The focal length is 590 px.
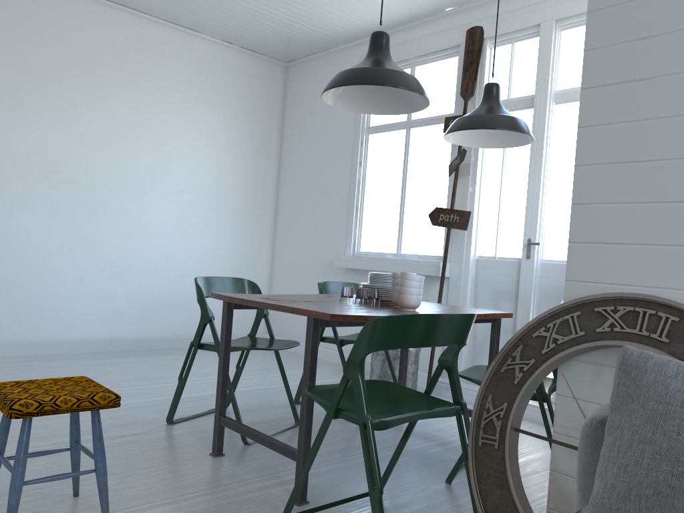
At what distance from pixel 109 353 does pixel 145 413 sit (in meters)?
2.39

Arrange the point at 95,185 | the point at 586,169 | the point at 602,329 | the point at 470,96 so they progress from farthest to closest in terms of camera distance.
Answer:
the point at 95,185, the point at 470,96, the point at 586,169, the point at 602,329

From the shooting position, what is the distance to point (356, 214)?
261 inches

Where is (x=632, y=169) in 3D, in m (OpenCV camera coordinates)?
(1.05, -0.35, 2.13)

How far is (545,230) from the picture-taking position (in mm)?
4982

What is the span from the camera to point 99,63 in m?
6.15

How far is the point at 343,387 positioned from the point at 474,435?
57 cm

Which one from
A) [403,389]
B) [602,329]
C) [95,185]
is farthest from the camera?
[95,185]

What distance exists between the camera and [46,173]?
5.87 meters

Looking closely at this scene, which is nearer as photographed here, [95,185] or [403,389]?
[403,389]

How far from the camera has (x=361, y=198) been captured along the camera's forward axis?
261 inches

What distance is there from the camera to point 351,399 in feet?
8.50

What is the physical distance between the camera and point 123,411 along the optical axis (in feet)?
13.6

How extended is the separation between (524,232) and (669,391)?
368cm

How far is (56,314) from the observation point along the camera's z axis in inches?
237

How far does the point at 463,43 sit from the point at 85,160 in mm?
3968

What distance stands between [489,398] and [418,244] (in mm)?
3706

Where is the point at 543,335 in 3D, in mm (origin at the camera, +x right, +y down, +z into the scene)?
(774, 263, 2276)

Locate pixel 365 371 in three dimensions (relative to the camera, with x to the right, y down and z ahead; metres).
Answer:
(0.25, 1.12, 6.34)

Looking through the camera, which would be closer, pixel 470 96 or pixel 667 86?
pixel 667 86

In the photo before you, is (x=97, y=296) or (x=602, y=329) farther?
(x=97, y=296)

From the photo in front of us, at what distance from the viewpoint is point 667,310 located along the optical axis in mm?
1962

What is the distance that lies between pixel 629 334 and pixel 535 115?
3.40 m
